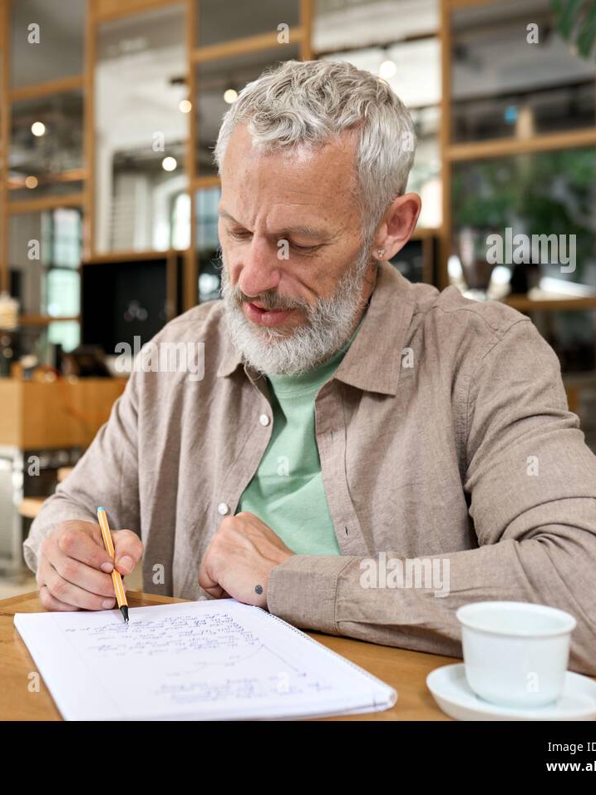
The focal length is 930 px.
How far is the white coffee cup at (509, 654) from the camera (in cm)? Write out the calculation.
Edges: (459, 624), (576, 624)
True size ~ 9.7 cm
Size in the image = 576 - 459 = 117 px
Depth = focal length * true size / size in the image = 930 * 9.7 / 117 = 77.1 cm
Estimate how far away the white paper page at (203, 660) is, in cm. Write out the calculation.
Edges: (47, 688), (393, 688)
True size ~ 32.3 cm
Size in the image = 393 - 47 = 346 px
Depth = focal length * true size / size in the image = 930 * 32.3 / 346 = 86.8 cm
